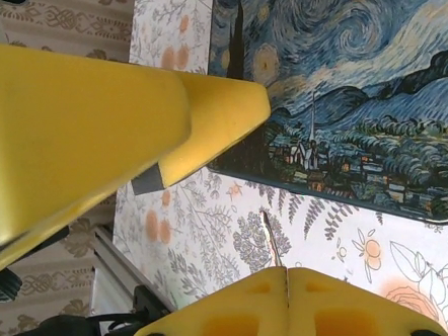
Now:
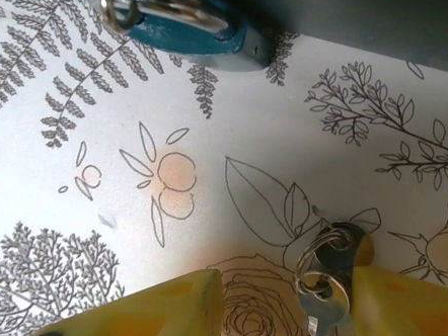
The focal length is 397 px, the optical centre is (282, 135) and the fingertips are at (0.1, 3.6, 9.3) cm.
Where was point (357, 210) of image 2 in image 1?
[445, 263]
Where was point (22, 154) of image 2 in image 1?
[319, 243]
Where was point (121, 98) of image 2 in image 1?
[350, 218]
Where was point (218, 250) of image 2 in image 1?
[392, 284]
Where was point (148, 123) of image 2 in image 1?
[360, 228]
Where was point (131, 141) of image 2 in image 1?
[355, 236]
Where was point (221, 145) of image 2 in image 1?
[387, 236]
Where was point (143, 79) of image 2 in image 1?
[357, 211]
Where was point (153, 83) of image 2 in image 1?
[361, 212]
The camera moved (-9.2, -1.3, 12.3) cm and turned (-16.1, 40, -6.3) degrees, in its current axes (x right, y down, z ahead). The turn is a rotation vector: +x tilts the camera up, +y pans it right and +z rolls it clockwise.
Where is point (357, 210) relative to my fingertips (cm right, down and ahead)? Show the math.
Same point in image 1: (445, 263)
Lens distortion: small
With the camera's turn undone = (445, 263) rotated by (16.1, -40, 6.3) degrees = (145, 142)
Shift in x = 145 - 357 = -212 px
Pixels from centre = 145 - 282 = -137 px
Depth = (focal length * move right - pixels from centre * move ahead) / shift = (397 * (-9.2) - (-137) * 12.3) / (-212) = (-3652.4 - (-1685.1)) / (-212) = -1967.3 / (-212) = 9.3 cm
Right of the camera = (x - centre x) * depth / focal length = (357 - 282) * 9.3 / 397 = 1.8 cm
Down from the camera = (y - centre y) * depth / focal length = (210 - 135) * 9.3 / 397 = 1.8 cm
From the fingertips = (right, down, depth) - fingertips = (1.8, 1.8, 9.3) - (0.1, 3.6, 9.3) = (1.7, -1.8, 0.0) cm
Would closing now pinch that exact spot? maybe
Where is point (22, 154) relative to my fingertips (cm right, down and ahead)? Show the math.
Same point in image 1: (319, 243)
Lens distortion: small
With the camera's turn undone = (319, 243) rotated by (16.1, -40, 6.3) degrees = (2, 121)
Shift in y = 121 - 154 = -33 px
Pixels from centre = 121 - 135 = -14 px
Depth = (focal length * move down - pixels from centre * move ahead) / shift = (397 * (-1.3) - (-14) * 12.3) / (-33) = (-516.1 - (-172.2)) / (-33) = -343.9 / (-33) = 10.4 cm
Right of the camera = (x - centre x) * depth / focal length = (22 - 282) * 10.4 / 397 = -6.8 cm
Down from the camera = (y - centre y) * depth / focal length = (154 - 135) * 10.4 / 397 = 0.5 cm
From the fingertips = (right, down, depth) - fingertips = (-6.8, 0.5, 10.4) - (0.1, 3.6, 9.3) = (-6.9, -3.1, 1.1) cm
Would closing now pinch that exact spot? no
